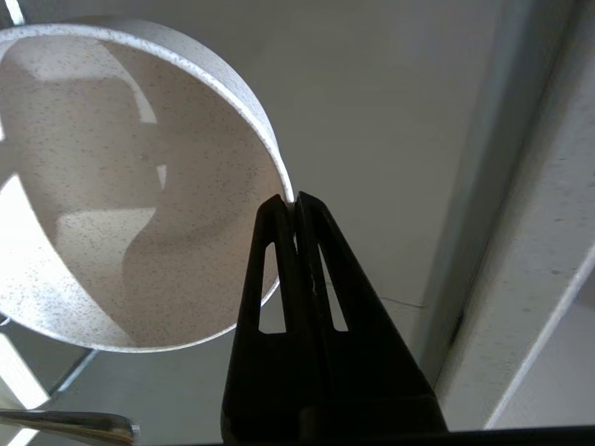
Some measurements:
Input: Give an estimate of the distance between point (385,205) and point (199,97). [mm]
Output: Approximately 168mm.
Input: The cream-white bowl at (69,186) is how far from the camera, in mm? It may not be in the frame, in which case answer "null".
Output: 153mm.
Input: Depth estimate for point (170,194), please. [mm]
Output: I'd say 163mm.
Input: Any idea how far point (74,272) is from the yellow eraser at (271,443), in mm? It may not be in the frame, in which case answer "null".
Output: null
